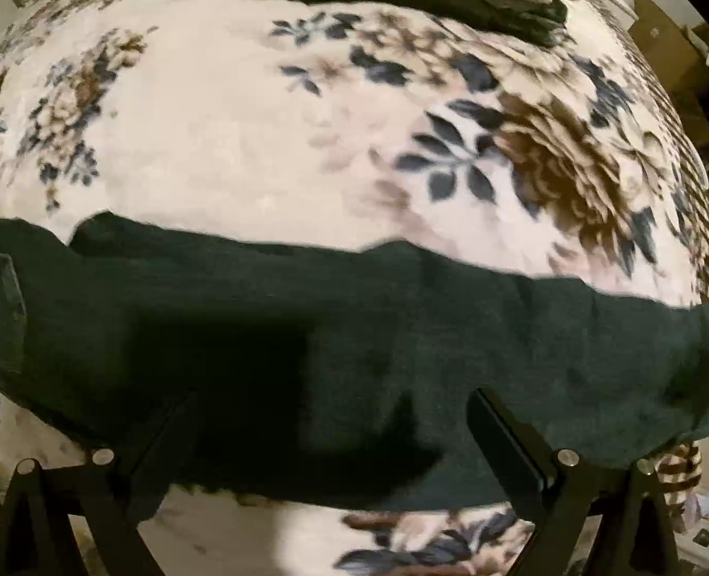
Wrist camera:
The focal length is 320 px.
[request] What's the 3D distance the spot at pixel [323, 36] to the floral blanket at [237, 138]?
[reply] 16.6 cm
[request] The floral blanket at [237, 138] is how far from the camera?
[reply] 25.4 cm
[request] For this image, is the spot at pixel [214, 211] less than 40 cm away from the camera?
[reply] Yes
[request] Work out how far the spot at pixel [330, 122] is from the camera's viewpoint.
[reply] 26.7 cm
